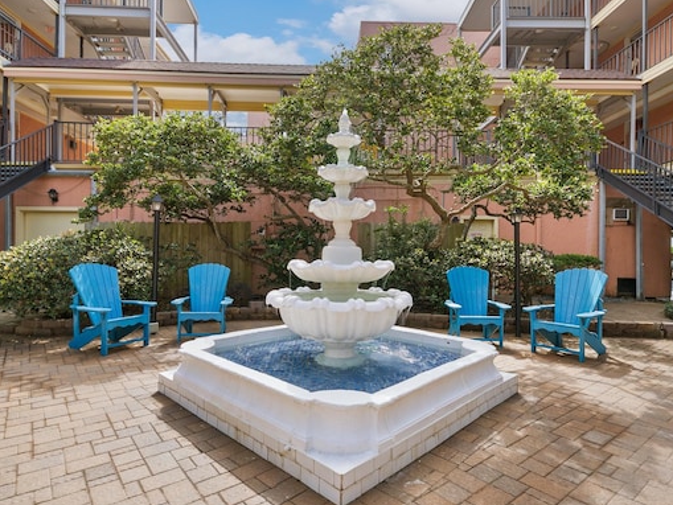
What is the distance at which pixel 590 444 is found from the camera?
10.0 feet

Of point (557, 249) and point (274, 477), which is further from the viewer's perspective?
point (557, 249)

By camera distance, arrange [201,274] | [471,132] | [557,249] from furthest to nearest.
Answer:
1. [557,249]
2. [471,132]
3. [201,274]

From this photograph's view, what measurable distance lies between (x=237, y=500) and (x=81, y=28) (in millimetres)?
16862

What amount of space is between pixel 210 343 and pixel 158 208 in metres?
3.64

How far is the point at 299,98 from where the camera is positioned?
8312mm

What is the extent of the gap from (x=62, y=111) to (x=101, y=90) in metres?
3.03

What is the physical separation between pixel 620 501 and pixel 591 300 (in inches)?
139

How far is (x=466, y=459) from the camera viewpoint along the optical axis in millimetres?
2827

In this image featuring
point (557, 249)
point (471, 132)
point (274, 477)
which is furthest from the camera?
point (557, 249)

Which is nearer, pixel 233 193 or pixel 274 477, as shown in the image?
pixel 274 477

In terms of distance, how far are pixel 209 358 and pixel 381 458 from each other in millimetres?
1730

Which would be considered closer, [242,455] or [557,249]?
[242,455]

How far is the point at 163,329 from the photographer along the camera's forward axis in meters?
7.02

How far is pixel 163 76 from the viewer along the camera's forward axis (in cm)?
1134

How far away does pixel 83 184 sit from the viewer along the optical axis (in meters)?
10.9

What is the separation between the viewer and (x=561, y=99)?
7.20 metres

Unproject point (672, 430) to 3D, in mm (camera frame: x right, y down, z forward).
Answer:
(2621, 1389, 3297)

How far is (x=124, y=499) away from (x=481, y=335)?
563 centimetres

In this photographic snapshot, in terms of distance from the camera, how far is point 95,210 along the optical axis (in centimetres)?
831

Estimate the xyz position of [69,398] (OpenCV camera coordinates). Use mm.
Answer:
(-2449, 1339, 3862)

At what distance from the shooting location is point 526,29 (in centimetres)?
1361

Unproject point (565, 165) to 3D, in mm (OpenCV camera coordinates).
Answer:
(3802, -1439, 7054)
